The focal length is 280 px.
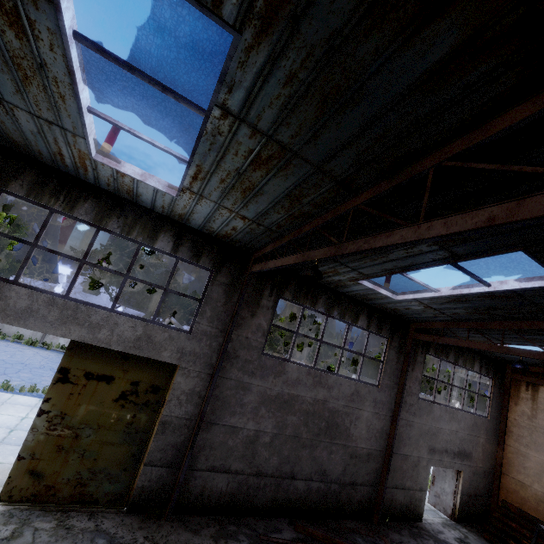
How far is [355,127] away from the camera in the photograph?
12.4 feet

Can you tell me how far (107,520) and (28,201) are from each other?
821 cm

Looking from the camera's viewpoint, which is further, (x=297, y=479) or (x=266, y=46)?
(x=297, y=479)

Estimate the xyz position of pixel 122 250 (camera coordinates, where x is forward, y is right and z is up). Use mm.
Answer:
(24244, -13184, 1868)

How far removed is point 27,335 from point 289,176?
23839 millimetres

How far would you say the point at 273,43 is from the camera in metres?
3.03

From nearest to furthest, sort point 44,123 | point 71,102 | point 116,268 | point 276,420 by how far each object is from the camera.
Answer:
point 71,102, point 44,123, point 276,420, point 116,268

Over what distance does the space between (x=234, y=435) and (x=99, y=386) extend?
419 centimetres

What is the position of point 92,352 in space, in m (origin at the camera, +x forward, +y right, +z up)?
(7.37, -4.81, -2.15)

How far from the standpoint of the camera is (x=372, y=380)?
144 ft

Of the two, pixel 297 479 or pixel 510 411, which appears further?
pixel 510 411

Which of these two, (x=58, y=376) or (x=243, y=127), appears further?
(x=58, y=376)

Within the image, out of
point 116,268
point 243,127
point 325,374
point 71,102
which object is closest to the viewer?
point 243,127

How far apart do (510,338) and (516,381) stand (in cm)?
638

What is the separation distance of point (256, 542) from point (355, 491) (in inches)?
178

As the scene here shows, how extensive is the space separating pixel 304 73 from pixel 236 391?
27.5ft

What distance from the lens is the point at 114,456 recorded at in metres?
7.42

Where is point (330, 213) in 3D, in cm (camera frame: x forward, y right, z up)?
(574, 121, 121)

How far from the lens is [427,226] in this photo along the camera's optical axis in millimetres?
3464

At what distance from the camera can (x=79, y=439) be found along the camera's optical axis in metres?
7.13

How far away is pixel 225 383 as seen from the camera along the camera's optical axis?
8.62 meters

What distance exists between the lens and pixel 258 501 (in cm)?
882

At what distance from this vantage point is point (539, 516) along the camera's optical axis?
12.5 metres
